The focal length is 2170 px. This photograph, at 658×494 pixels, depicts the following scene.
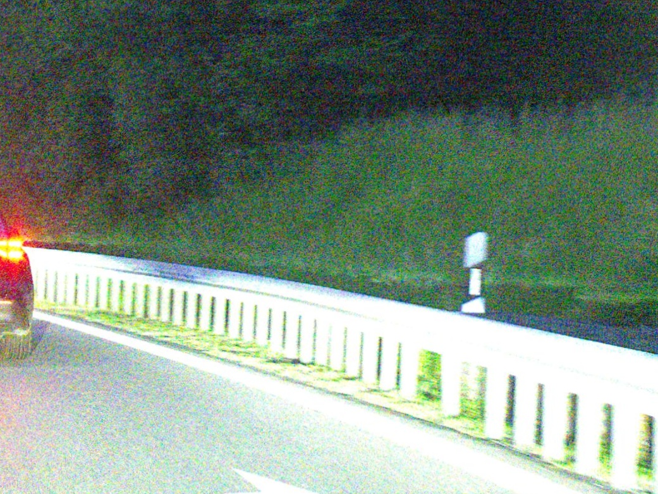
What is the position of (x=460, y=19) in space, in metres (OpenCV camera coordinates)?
(2.01, -3.46, 33.18)

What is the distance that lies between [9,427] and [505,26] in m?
20.5

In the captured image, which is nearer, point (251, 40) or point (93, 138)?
point (251, 40)

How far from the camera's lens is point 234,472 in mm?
12592

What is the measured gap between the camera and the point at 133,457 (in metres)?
13.3

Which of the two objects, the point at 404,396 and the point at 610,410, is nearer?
the point at 610,410

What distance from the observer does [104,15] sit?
35.9 metres

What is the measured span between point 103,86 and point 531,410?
26.3 meters

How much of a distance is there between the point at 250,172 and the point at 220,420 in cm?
1938

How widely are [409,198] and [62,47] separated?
18704mm

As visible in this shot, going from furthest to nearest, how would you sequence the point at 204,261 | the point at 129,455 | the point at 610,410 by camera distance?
1. the point at 204,261
2. the point at 129,455
3. the point at 610,410

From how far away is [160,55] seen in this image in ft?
126

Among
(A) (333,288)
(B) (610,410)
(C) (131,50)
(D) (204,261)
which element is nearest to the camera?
(B) (610,410)

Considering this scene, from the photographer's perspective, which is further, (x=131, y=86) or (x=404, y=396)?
(x=131, y=86)

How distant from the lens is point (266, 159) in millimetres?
34873

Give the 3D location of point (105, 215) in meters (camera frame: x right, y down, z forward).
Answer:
(-4.23, -0.59, 40.88)

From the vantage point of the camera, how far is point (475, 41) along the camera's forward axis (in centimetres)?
3543

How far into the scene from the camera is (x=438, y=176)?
26.8 m

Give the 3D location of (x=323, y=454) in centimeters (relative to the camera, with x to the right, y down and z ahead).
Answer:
(-3, 128, 1346)

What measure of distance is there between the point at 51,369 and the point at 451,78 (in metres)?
16.9

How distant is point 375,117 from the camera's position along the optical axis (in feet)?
116

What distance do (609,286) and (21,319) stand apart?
5603mm

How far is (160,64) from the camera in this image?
117 feet
